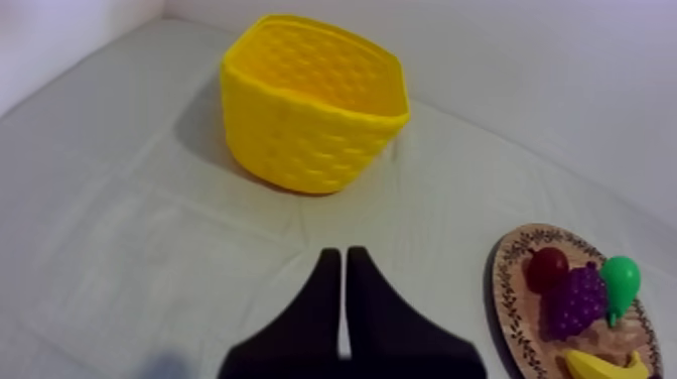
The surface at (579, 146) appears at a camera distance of sixty-seven centimetres.
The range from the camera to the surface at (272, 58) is fifty centimetres.
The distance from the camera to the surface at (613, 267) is forty-three centimetres.
